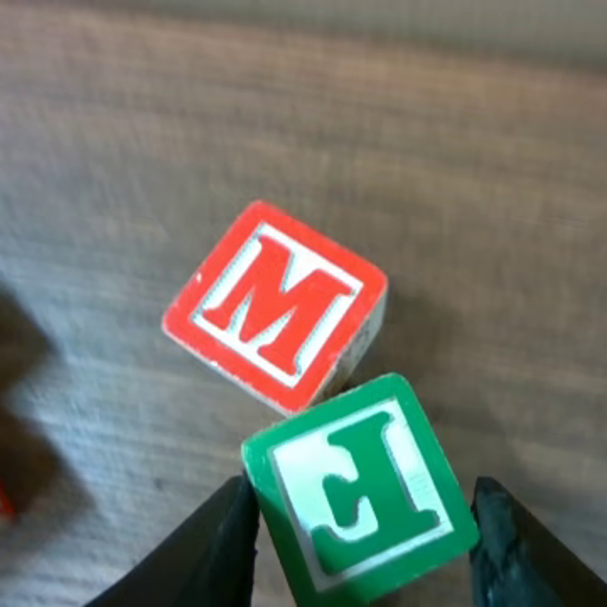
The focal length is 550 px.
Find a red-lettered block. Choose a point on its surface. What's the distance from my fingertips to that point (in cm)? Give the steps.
Where the fingertips would meet: at (363, 502), depth ~ 9.5 cm
Red-lettered block: at (277, 309), depth ~ 9.6 cm
Forward = object depth - fingertip depth = 9.6 - 9.5 = 0.1 cm
Right of the fingertips ~ -1.5 cm
Down from the fingertips ~ -3.3 cm
Distance = sqrt(forward**2 + right**2 + down**2) = sqrt(0.1**2 + (-1.5)**2 + (-3.3)**2) = 3.6 cm
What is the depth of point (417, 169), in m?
0.139
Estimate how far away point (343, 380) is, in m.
0.110
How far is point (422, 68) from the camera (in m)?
0.148
